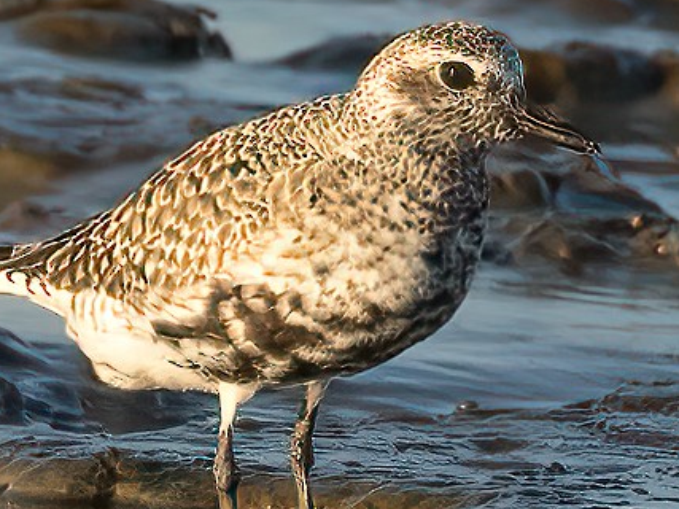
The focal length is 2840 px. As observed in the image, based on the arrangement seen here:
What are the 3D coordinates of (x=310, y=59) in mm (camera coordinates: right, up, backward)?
(-142, 979, -14328)

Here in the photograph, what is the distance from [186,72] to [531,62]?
1.69 m

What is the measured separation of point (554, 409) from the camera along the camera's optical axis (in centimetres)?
884

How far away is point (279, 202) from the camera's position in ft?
21.8

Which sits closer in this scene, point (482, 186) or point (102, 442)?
point (482, 186)

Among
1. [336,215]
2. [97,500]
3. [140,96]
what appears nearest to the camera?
[336,215]

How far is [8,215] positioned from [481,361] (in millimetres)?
2414

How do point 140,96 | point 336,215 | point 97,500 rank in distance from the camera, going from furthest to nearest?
1. point 140,96
2. point 97,500
3. point 336,215

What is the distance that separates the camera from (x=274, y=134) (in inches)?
270

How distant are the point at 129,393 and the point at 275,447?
1018 millimetres

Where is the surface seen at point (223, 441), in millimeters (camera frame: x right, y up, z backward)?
(-290, -468, -7131)

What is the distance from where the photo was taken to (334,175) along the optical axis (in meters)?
6.60

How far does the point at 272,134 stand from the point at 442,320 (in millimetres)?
619

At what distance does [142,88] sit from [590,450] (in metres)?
5.47

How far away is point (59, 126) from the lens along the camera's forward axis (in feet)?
40.6

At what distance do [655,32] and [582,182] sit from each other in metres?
4.41

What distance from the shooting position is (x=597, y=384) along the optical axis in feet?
30.7

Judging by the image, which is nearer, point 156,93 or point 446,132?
point 446,132

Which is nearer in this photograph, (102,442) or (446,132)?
(446,132)

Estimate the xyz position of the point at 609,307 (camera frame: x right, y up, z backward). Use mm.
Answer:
(980, -193, -10258)

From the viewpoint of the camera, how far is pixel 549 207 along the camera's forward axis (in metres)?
11.4

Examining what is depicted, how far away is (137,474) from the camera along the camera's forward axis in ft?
25.9

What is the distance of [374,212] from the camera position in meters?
6.54
